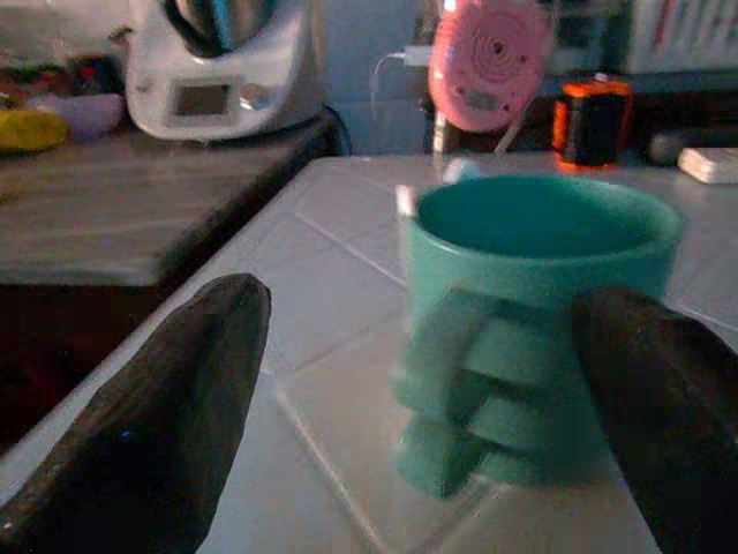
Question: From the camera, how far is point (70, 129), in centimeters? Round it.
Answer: That's 83 centimeters.

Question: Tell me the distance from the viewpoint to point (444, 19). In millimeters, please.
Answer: Roughly 501 millimeters from the viewpoint.

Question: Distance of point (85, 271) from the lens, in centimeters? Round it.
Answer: I'd estimate 36 centimeters.

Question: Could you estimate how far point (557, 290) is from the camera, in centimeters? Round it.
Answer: Roughly 12 centimeters.

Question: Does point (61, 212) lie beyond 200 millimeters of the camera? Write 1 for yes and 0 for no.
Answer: 1

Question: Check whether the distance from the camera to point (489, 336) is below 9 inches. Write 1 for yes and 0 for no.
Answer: 1

